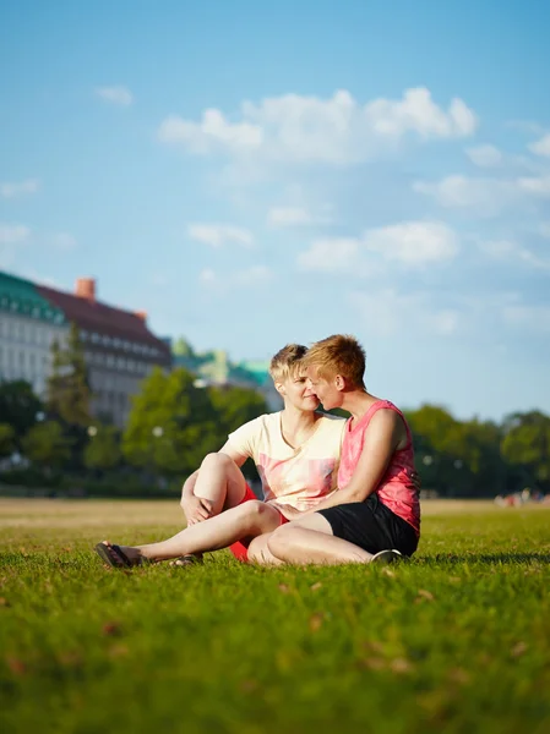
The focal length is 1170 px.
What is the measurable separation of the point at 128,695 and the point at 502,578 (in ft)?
13.3

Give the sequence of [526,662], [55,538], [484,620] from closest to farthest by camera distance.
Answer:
[526,662], [484,620], [55,538]

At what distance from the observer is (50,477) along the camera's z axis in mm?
77500

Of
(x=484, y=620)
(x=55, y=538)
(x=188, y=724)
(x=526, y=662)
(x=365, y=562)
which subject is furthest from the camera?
(x=55, y=538)

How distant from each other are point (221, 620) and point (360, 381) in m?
3.10

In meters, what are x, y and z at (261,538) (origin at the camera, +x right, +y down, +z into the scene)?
(-0.10, 1.22, 8.30)

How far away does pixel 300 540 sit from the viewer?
7.82 metres

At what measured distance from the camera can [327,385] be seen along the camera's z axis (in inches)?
313

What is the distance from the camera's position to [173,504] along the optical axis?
6069 cm

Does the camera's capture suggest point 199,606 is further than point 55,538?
No

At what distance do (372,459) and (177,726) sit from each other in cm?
452

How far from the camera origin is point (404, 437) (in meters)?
7.99

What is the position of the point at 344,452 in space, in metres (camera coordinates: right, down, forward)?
(0.50, 0.61, 8.46)

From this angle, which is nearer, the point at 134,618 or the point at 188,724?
the point at 188,724

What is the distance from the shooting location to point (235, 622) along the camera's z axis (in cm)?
526

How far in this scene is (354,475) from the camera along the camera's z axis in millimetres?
7953

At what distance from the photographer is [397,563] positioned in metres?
7.98

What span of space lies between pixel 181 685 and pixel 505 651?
144 cm

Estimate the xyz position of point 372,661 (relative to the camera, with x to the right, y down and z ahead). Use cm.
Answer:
(36, 109, 433)

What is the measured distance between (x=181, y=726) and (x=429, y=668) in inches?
45.1

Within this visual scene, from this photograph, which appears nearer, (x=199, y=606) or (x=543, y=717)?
(x=543, y=717)

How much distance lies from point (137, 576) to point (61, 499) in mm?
62189

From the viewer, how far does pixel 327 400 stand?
8016mm
